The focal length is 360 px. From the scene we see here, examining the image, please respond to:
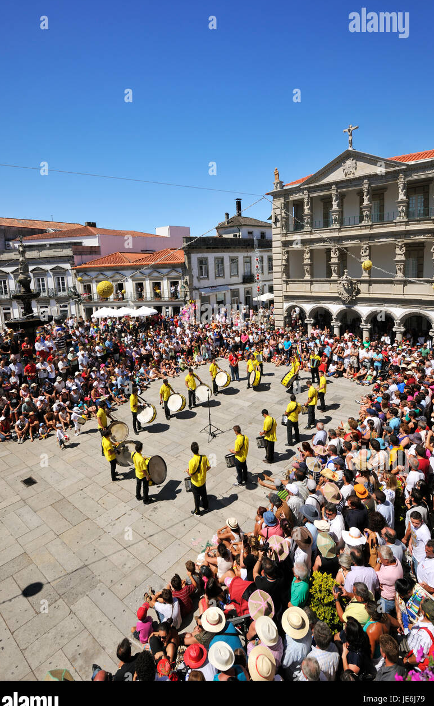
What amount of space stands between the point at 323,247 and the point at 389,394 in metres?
15.2

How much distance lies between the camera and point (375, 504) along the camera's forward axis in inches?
252

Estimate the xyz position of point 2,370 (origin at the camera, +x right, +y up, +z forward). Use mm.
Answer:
(-8720, -671, 14402)

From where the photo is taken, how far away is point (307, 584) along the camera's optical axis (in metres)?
5.06

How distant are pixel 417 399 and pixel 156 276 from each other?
91.0ft

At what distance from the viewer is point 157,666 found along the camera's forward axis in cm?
444

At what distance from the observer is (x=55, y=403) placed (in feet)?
43.8

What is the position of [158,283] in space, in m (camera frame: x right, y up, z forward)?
(-5.69, 6.87, 34.38)

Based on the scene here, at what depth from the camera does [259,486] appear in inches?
361

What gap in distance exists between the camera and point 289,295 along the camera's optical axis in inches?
1056

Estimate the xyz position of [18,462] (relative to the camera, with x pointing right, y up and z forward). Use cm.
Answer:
(-611, -334, 1100)

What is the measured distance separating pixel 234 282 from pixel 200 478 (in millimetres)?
33569

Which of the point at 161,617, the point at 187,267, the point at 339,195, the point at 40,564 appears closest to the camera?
the point at 161,617

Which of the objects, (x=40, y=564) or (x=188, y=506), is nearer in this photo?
(x=40, y=564)

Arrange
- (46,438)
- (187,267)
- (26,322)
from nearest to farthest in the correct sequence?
(46,438)
(26,322)
(187,267)

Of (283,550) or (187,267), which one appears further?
(187,267)

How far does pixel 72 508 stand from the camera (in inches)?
340

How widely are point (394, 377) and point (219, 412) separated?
23.0 feet

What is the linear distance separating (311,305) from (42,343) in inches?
700

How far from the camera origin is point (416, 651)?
4.05m

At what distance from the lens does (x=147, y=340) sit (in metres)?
20.7

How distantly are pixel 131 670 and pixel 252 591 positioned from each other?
1841mm

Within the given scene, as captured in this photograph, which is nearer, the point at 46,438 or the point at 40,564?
the point at 40,564
